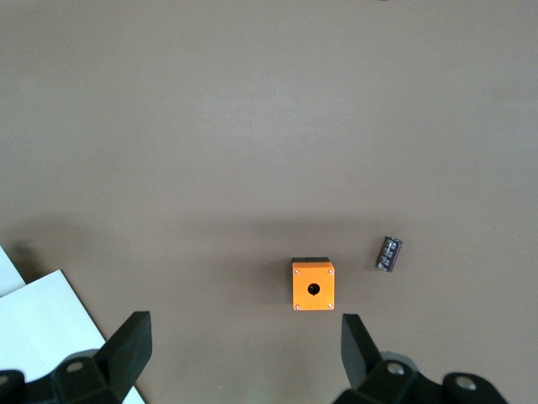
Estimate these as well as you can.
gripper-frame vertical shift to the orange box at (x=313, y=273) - down by 11.1 cm
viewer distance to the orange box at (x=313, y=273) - 57.3 cm
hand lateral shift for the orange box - right by 8.8 cm
